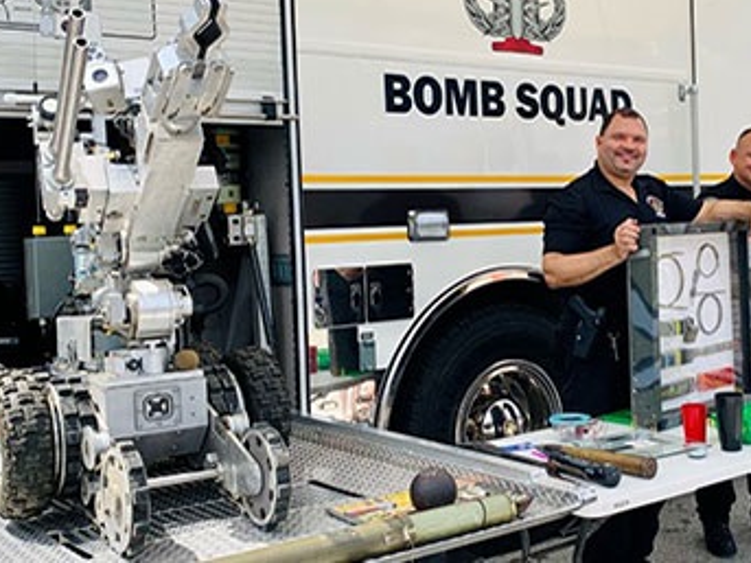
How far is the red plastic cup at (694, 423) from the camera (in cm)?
368.2
